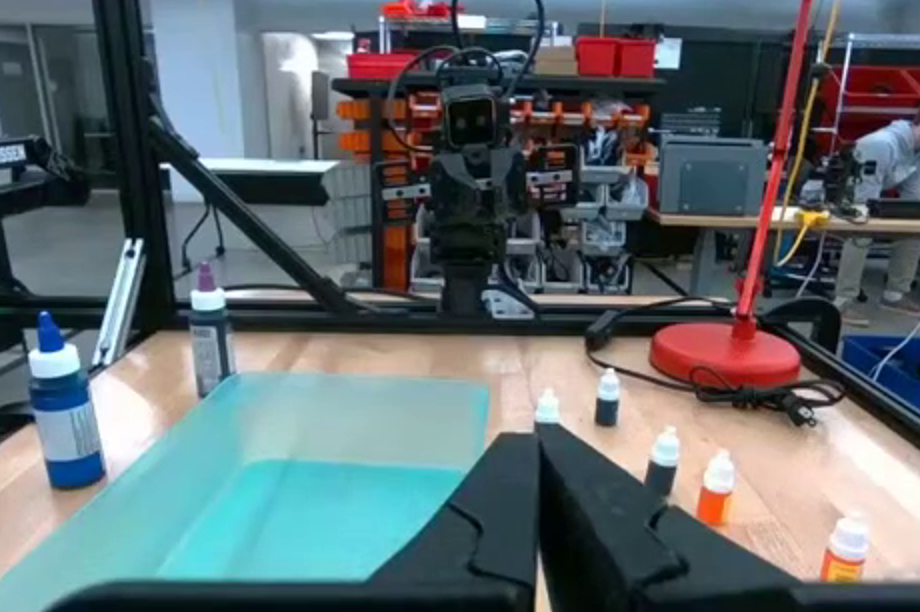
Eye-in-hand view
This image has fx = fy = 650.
If the white cap at 665,455 were removed, would the number of items to the left of the gripper, from the camera's view, go down? no
Would you disagree or agree with calling it a mistake to say the white cap at 665,455 is right of the gripper from the camera's view? disagree
Shifting the gripper to the camera's left: is that moving closer to the orange bottle at 719,475? no
